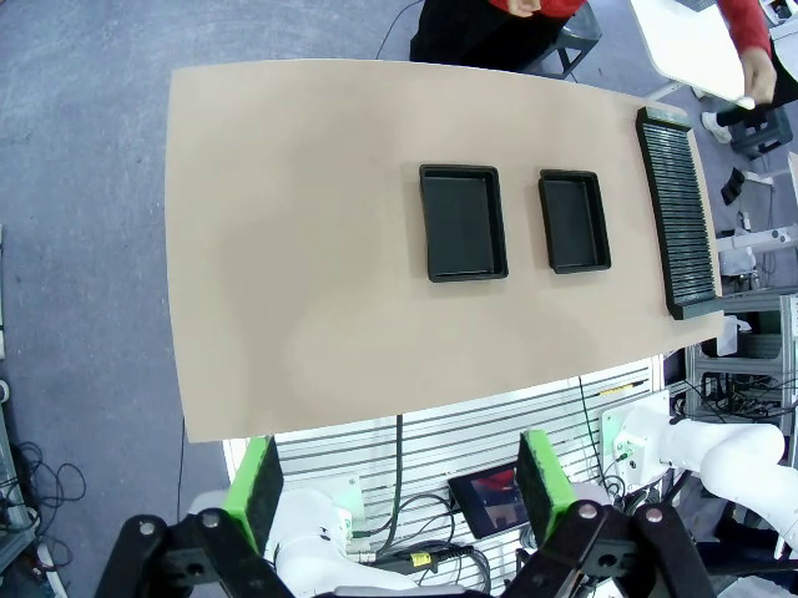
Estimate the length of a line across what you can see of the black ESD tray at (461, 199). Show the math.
Real span ≈ 18.9 cm
Opposite edges: (458, 165), (468, 279)
Apparent span = √((468 − 458)² + (279 − 165)²) = 114 px
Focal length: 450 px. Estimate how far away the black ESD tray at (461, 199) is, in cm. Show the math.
Depth = focal length × real span / apparent span = 450 × 18.9 / 114 = 74.6 cm
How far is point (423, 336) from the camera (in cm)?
70.9
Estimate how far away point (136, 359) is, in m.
1.342
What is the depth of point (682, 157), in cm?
88.5
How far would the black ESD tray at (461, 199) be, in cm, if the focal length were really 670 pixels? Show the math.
Depth = focal length × real span / apparent span = 670 × 18.9 / 114 = 111.1 cm
